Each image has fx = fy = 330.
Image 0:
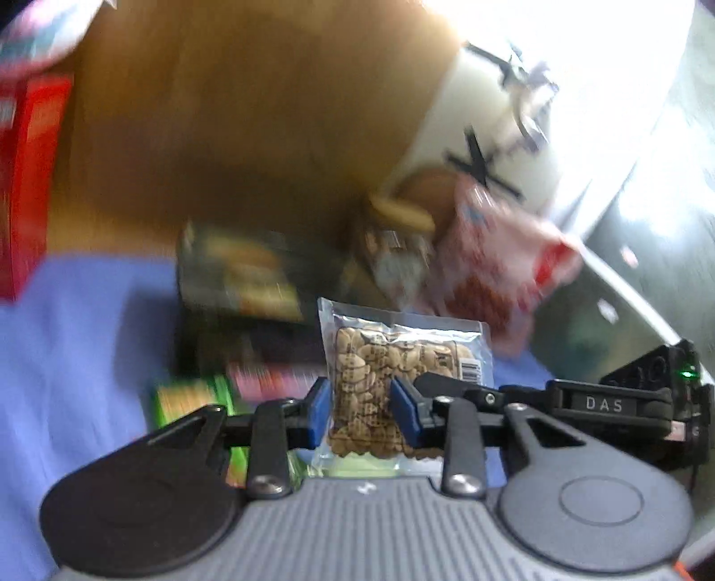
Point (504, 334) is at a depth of 506 millimeters.
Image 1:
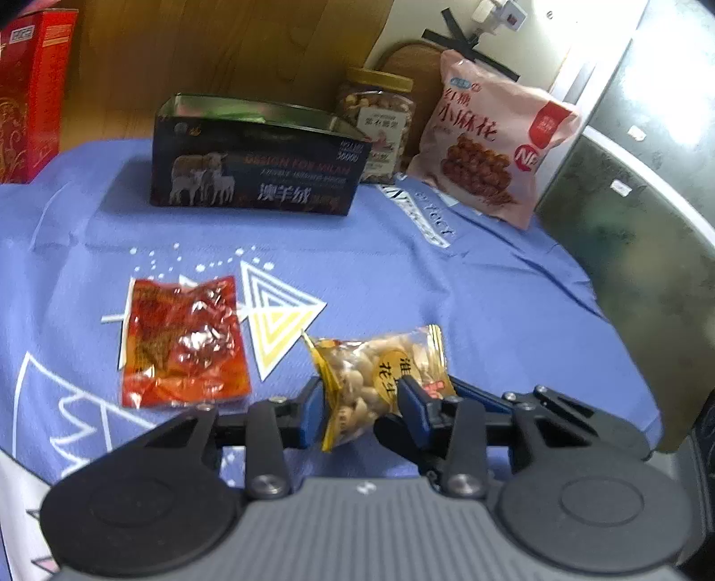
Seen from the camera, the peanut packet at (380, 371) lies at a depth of 152 millimeters.
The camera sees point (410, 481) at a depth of 61 millimeters.
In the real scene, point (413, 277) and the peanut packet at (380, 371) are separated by 143 millimeters, point to point.
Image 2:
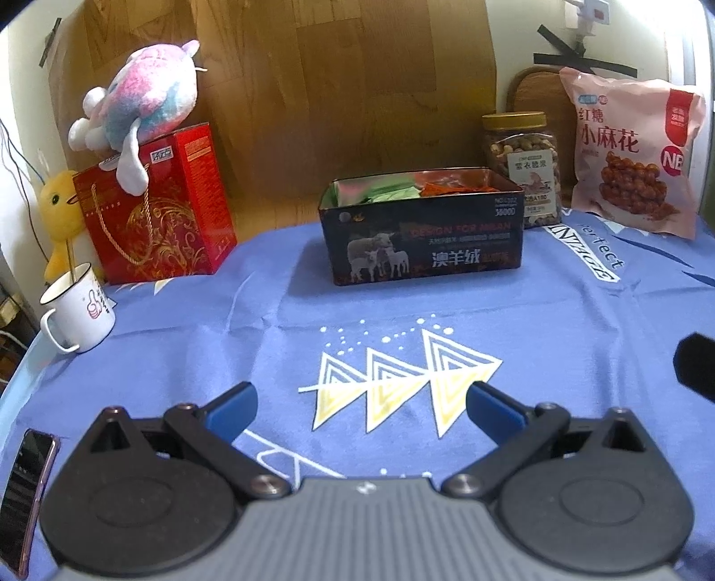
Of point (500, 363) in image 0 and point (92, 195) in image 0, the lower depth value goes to point (92, 195) in image 0.
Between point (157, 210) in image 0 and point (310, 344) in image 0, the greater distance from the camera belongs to point (157, 210) in image 0.
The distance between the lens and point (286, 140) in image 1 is 251 millimeters.
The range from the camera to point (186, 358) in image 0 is 219 millimeters.
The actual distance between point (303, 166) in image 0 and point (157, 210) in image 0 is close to 181 millimeters.
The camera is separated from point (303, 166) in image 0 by 361 millimeters.
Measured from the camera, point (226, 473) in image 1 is 128 millimeters away.
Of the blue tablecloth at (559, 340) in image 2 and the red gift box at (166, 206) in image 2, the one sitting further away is the red gift box.
